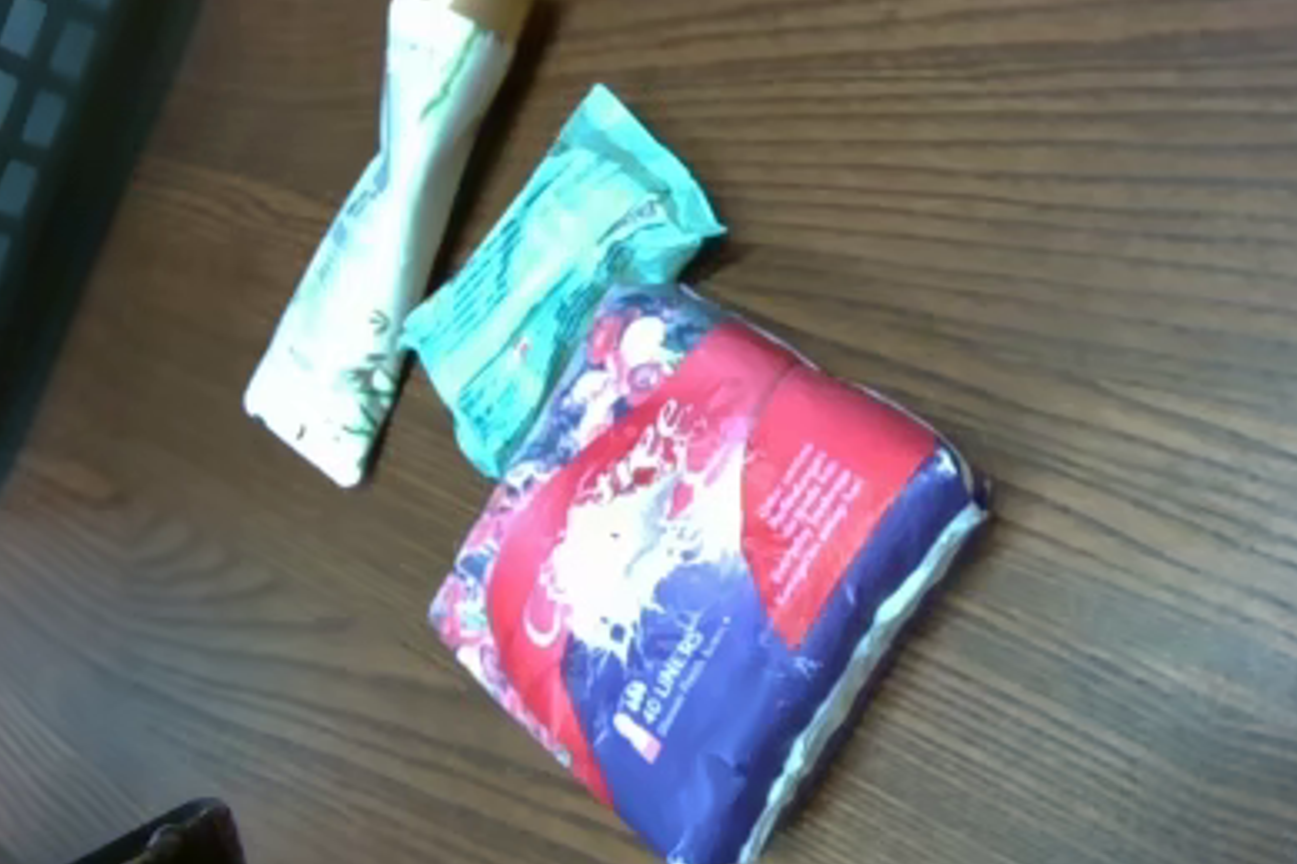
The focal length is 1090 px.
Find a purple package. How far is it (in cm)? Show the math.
Location: (731, 515)
Edge pixels: (561, 756), (819, 371)
Size in pixels = sqrt((819 - 561)**2 + (756 - 371)**2) = 463 px
Real size ~ 13.0 cm
Depth = focal length * real size / size in pixels = 1090 * 13.0 / 463 = 30.6 cm
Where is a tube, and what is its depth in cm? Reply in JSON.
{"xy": [325, 381], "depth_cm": 42.7}
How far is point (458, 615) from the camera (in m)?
0.330
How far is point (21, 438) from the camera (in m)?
0.579
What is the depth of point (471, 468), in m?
0.413
